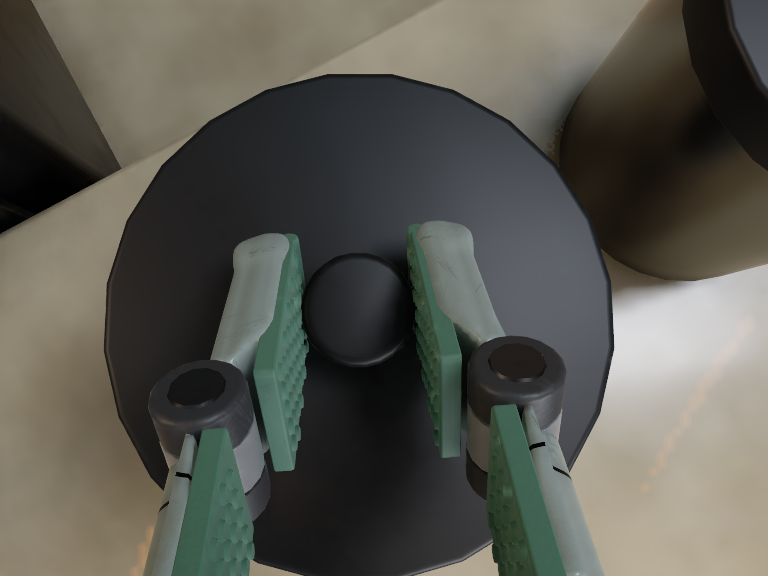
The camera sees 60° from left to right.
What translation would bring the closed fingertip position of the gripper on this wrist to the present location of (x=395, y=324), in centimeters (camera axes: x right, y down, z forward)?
(0.8, 0.2, 0.1)

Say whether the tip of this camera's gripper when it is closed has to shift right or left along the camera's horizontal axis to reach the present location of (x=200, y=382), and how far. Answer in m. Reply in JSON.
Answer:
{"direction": "left", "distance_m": 0.023}

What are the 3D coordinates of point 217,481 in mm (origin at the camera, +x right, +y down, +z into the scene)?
(-22, 25, 88)

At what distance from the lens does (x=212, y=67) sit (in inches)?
20.68

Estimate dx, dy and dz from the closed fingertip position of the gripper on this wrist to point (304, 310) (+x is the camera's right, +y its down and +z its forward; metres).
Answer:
(-0.011, -0.001, 0.002)

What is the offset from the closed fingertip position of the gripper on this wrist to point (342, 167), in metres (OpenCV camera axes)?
(-0.005, -0.034, 0.024)

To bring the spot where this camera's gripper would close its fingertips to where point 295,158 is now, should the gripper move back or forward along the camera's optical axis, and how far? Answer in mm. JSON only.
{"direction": "forward", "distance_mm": 24}

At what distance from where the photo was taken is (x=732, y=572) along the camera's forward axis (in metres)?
0.30

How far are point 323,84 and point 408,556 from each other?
0.11m

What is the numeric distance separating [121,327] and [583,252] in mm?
109

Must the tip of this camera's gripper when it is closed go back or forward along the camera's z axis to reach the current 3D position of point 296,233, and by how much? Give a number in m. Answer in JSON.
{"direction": "forward", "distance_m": 0.022}

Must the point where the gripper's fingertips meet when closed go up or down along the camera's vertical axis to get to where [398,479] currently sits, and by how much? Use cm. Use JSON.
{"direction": "down", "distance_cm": 3.8}

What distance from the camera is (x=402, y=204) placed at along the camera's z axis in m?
0.16

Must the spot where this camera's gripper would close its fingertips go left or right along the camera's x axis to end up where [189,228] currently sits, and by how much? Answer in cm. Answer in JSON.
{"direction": "left", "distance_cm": 4.1}

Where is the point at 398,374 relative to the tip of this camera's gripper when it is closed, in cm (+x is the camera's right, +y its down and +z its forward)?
(0.9, 1.4, 1.8)

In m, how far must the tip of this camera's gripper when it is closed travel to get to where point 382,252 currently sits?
0.03

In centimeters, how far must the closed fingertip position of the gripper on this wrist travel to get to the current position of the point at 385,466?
3.8

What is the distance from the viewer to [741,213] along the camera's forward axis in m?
0.21

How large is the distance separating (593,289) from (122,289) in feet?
0.36

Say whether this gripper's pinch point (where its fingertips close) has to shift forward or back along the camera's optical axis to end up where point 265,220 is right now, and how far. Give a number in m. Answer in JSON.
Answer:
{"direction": "forward", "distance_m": 0.022}
